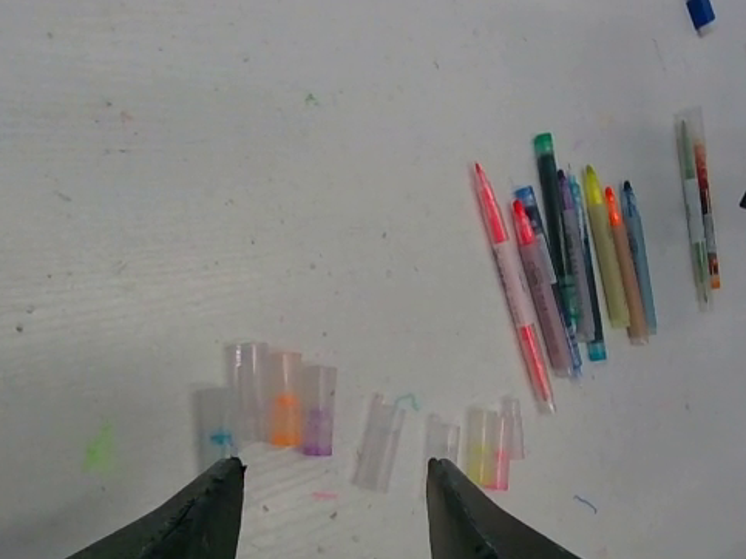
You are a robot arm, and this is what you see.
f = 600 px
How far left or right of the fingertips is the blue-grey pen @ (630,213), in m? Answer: right 0.184 meters
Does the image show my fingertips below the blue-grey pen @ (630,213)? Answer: yes
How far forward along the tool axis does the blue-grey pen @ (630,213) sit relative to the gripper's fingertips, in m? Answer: 0.262 meters
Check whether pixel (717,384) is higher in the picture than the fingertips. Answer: yes
